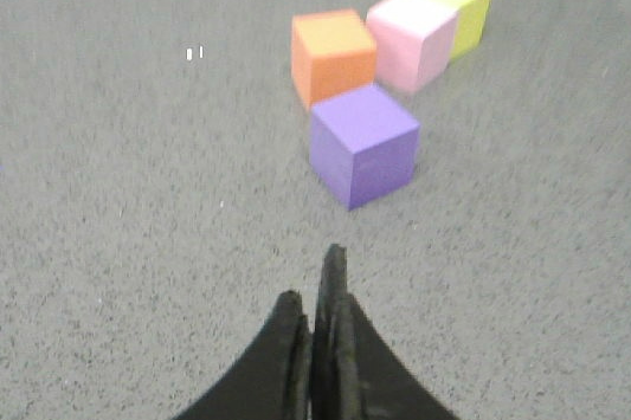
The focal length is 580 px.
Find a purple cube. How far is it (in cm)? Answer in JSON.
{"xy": [365, 135], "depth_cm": 41.2}
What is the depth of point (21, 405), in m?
0.329
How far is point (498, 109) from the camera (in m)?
0.540
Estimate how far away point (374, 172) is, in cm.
42.7
